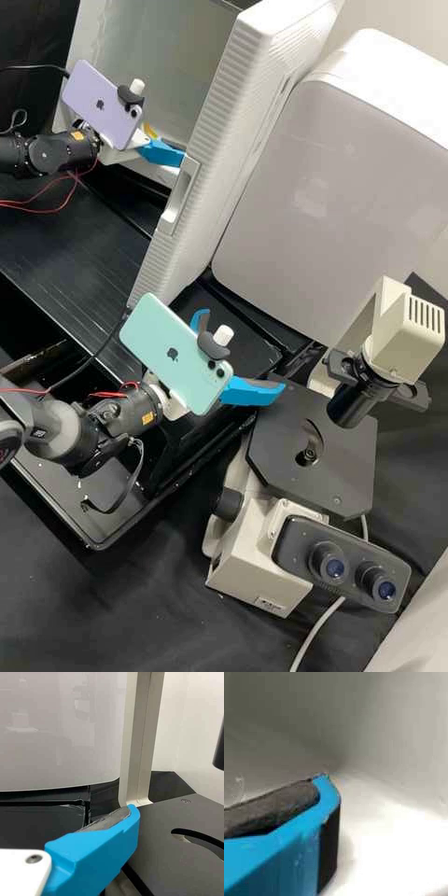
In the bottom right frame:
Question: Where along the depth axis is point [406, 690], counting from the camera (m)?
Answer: 0.224

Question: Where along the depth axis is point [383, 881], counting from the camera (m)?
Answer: 0.179

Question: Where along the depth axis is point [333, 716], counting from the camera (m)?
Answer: 0.277

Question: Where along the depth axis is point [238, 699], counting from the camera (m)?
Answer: 0.371

